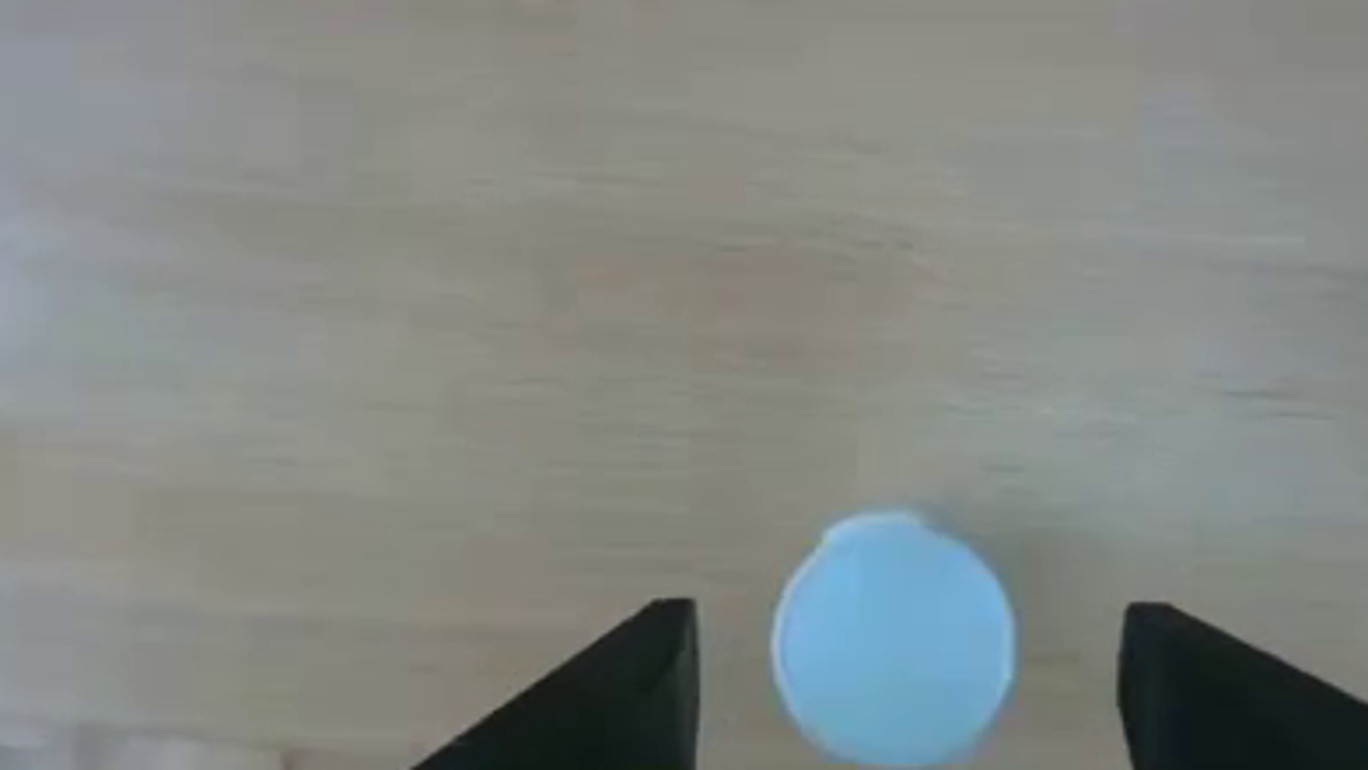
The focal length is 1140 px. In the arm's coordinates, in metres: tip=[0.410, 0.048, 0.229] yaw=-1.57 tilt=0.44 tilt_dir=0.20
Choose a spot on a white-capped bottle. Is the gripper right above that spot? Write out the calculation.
White-capped bottle: pixel (897, 642)
Going straight down, the gripper lands at: (916, 640)
Gap right in the picture ≈ -0.002 m
Gap up in the picture ≈ -0.001 m
Picture right, in the arm's axes = (cos(yaw), sin(yaw)) = (cos(-1.57), sin(-1.57)) = (0.001, -1.000)
Picture up, in the arm's axes = (-sin(yaw), cos(yaw)) = (1.000, 0.001)
Move = gap right × picture right + gap up × picture up = -0.002 × (0.001, -1.000) + (-0.001) × (1.000, 0.001) = (-0.001, 0.002) m
Target = tip + move = (0.410, 0.048) + (-0.001, 0.002) = (0.409, 0.050) m
Distance to move = √((-0.001)² + 0.002²) = 0.002 m
Lined up (within 0.02 m)? 0.002 < 0.02, so yes
